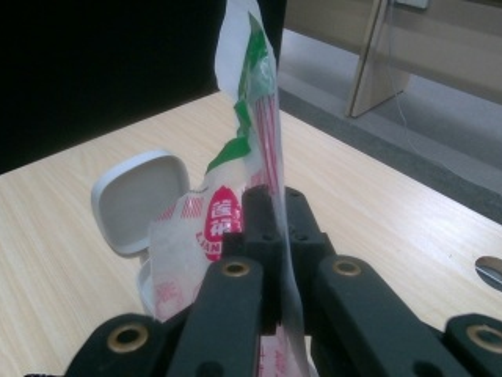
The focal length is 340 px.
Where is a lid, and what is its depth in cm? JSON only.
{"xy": [138, 201], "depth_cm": 24.9}
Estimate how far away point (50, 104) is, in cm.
64.6
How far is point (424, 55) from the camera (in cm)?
145.6
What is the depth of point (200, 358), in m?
0.049
